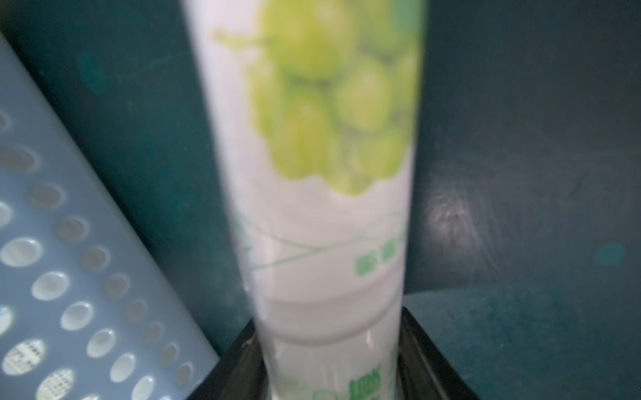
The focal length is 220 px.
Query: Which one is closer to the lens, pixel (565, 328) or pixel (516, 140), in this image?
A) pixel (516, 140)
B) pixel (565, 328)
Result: A
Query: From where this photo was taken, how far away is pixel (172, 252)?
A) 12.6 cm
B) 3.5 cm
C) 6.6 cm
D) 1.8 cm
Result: A
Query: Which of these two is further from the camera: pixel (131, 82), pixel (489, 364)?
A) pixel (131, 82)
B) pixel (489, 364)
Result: B
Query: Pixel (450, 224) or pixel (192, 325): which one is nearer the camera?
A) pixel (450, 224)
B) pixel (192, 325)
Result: A
